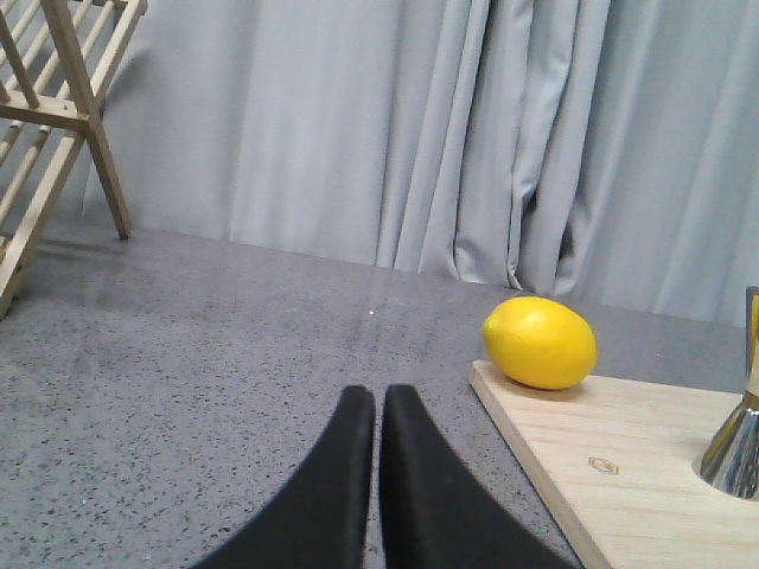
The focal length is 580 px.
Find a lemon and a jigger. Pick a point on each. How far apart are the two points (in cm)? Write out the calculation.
Lemon: at (539, 340), depth ≈ 39.8 cm
Jigger: at (728, 468), depth ≈ 33.9 cm
Gap in the image plane ≈ 11.3 cm
Depth gap = 39.8 − 33.9 = 5.9 cm
Distance = √(gap in the image plane² + depth gap²) = √(11.3² + 5.9²) = 12.7 cm
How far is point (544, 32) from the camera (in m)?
0.730
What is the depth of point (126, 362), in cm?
39.1
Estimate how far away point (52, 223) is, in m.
0.682
